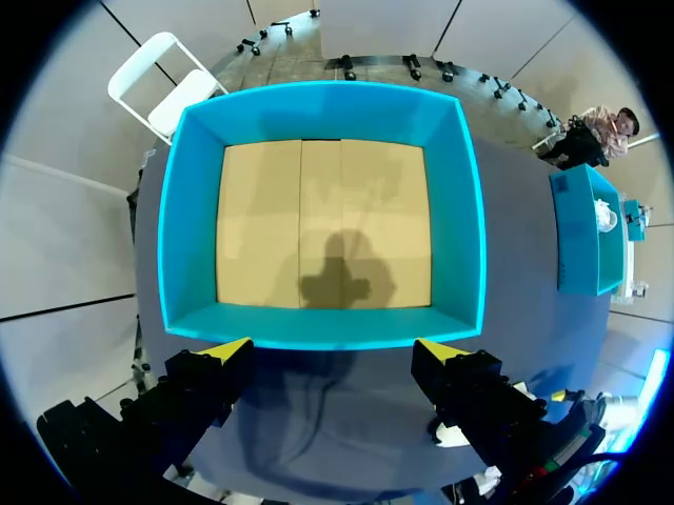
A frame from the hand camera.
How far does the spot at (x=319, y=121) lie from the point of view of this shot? 28.3 cm
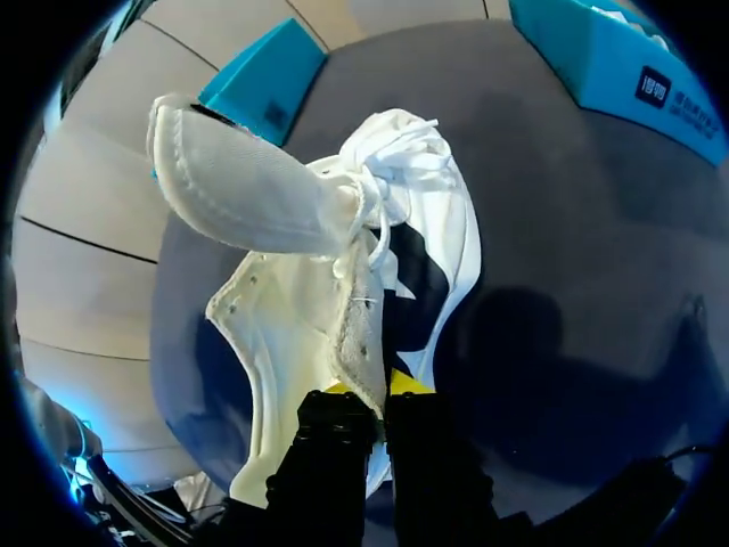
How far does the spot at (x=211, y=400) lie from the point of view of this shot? 28.0 cm
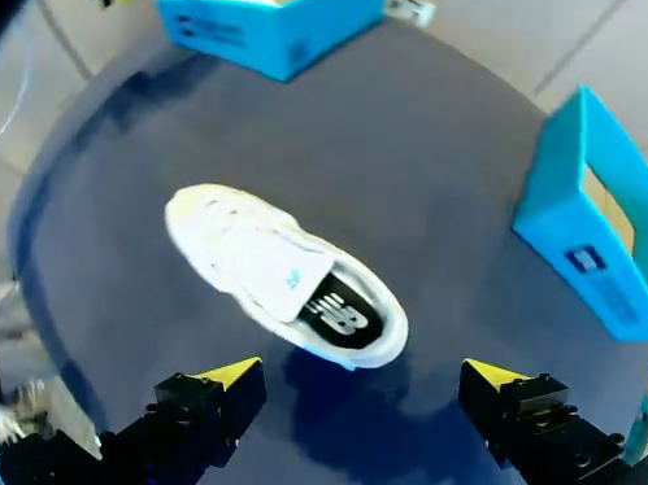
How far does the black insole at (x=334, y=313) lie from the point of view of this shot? 25.4 cm
